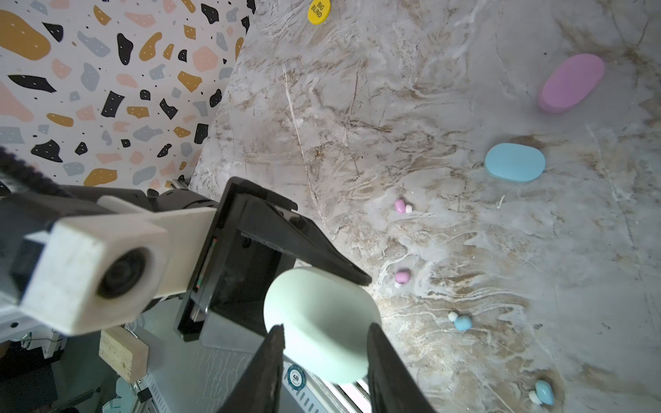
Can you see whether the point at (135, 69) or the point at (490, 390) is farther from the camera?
The point at (135, 69)
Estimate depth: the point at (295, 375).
42.2 cm
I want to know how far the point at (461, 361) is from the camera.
31.2 cm
